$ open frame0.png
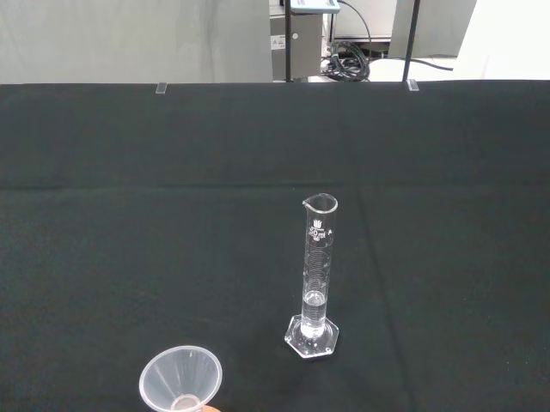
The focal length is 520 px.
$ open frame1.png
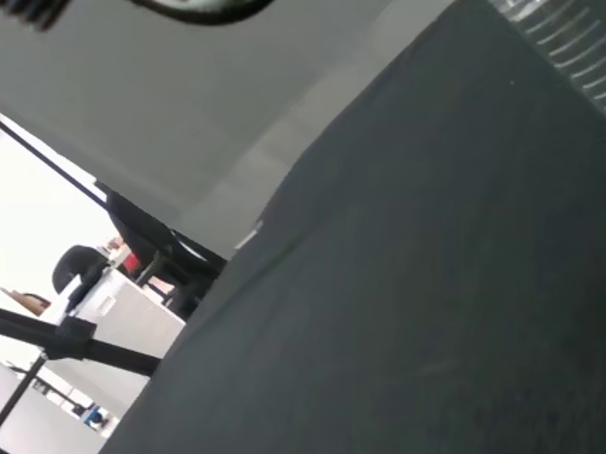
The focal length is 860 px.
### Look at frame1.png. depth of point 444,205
377 mm

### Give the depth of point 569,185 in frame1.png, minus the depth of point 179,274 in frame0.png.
-387 mm

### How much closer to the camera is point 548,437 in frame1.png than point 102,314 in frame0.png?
428 mm

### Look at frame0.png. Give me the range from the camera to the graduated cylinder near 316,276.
518 mm

